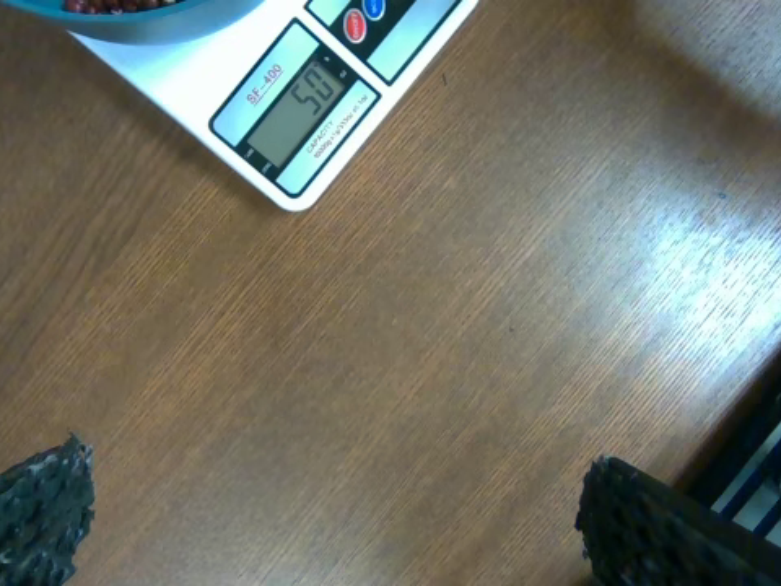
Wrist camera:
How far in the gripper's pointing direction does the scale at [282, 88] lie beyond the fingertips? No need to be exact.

Something like 20 centimetres.

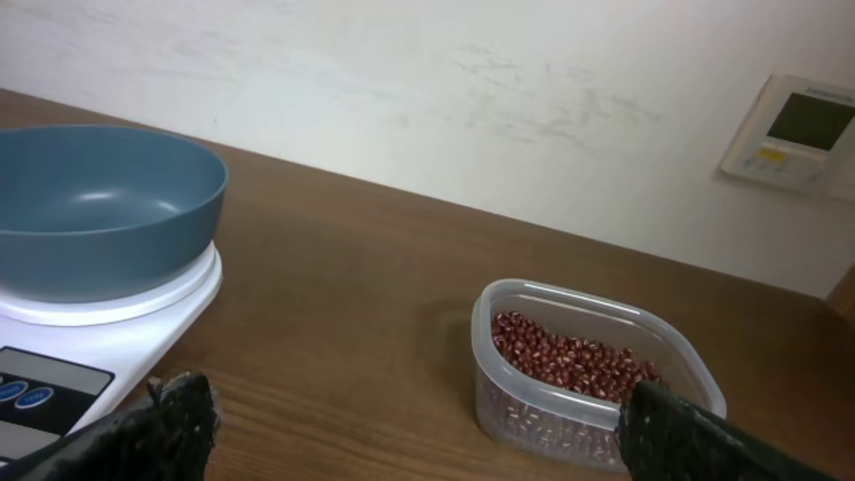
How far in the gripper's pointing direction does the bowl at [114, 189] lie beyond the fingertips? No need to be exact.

Something like 26 centimetres.

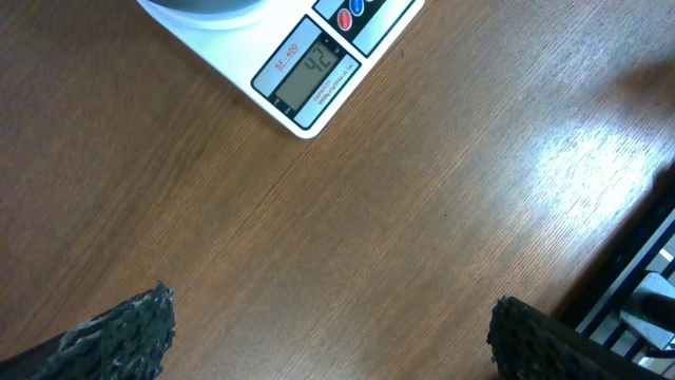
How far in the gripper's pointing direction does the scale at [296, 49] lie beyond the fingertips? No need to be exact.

Something like 21 centimetres.

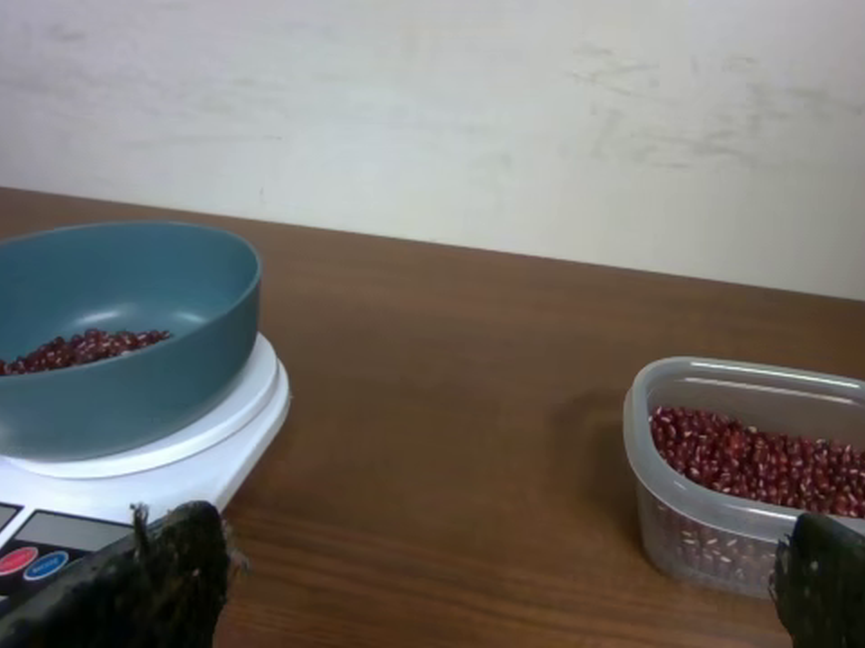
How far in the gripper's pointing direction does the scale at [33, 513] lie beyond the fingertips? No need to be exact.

Something like 13 centimetres.

